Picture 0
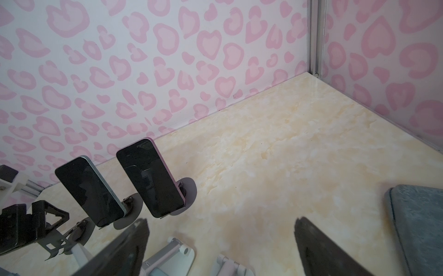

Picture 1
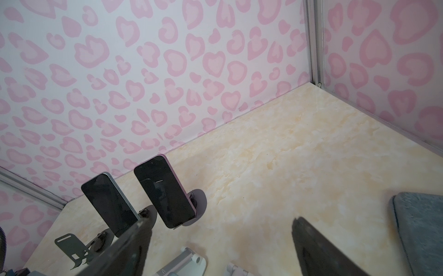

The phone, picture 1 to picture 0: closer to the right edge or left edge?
left edge
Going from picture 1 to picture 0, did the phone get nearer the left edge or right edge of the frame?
left edge
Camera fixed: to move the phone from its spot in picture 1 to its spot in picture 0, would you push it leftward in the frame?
yes
